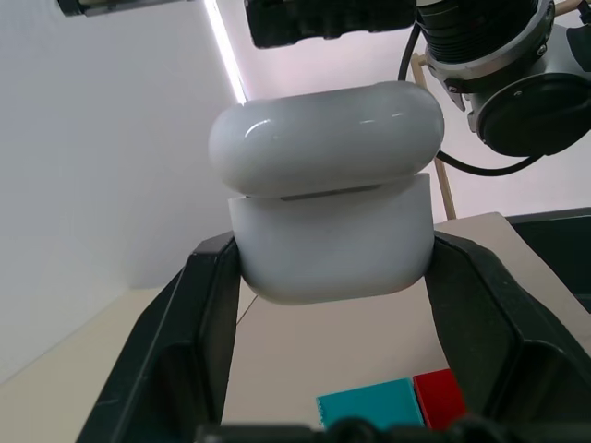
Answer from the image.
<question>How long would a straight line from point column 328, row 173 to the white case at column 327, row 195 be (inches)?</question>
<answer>around 0.4 inches</answer>
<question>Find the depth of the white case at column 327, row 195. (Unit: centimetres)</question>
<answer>around 8.2 centimetres</answer>
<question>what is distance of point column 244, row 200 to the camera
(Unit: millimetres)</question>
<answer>around 84 millimetres</answer>
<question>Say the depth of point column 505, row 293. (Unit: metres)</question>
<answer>around 0.066 metres</answer>
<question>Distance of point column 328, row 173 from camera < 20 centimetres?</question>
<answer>yes</answer>
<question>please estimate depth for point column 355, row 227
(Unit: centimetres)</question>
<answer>around 8.4 centimetres</answer>
